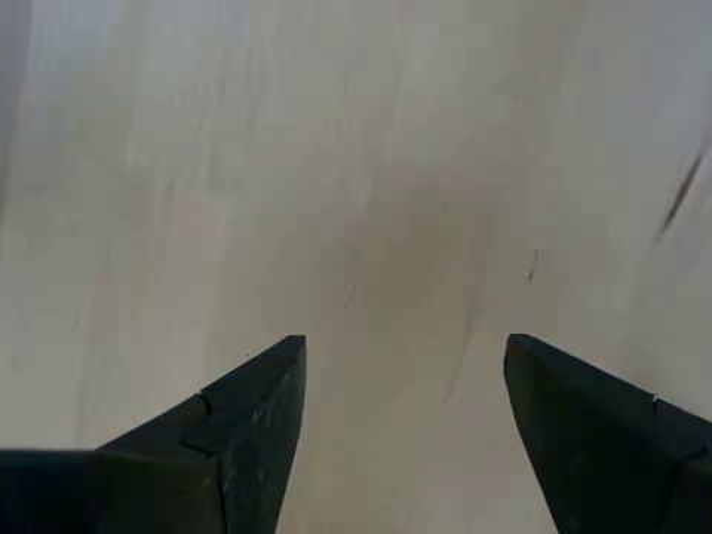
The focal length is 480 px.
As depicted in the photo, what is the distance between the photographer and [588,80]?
160mm

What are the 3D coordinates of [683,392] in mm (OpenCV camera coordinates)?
(114, 44, 167)

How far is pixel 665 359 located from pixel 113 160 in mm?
212

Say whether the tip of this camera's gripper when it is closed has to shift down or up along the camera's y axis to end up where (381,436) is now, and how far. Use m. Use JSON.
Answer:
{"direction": "down", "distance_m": 0.043}

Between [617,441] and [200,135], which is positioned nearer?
[617,441]

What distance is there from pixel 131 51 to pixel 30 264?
9.2 centimetres

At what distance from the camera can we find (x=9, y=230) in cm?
18.7

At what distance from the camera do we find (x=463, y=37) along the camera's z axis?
0.535 ft

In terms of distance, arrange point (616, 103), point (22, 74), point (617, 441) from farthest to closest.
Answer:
1. point (22, 74)
2. point (616, 103)
3. point (617, 441)

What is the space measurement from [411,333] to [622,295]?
0.241 ft

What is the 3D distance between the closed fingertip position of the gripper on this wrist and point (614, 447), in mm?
52

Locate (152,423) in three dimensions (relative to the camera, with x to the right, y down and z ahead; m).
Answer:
(-0.028, 0.021, 0.064)

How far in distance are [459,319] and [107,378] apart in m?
0.14

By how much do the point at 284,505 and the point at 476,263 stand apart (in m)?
0.12

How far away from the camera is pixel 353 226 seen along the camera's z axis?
173 millimetres

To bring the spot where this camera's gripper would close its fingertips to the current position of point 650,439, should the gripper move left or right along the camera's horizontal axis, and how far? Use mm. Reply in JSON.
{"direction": "right", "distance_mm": 28}

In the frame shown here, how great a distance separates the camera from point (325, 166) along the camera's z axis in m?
0.17

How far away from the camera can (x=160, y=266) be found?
182 millimetres

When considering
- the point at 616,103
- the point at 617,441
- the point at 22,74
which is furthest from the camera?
the point at 22,74

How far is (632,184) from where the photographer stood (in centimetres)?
16.2

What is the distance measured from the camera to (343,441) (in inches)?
7.12

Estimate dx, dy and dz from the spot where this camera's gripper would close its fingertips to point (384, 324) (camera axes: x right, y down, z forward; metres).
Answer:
(0.002, 0.000, 0.066)

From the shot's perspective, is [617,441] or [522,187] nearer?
[617,441]

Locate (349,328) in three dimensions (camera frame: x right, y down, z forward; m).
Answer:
(-0.003, 0.023, 0.177)

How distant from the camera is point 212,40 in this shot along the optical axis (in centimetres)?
17.2

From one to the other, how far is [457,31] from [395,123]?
0.04 m
